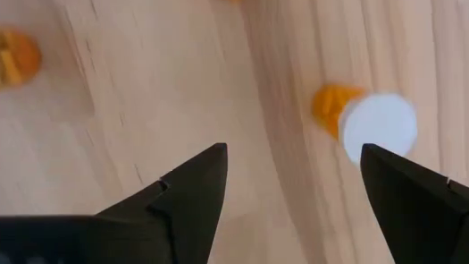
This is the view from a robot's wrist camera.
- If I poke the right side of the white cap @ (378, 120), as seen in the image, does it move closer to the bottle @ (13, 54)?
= yes
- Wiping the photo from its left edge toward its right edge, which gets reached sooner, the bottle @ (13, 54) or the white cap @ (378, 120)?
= the bottle
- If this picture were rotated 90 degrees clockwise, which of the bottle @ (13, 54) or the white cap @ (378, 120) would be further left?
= the white cap
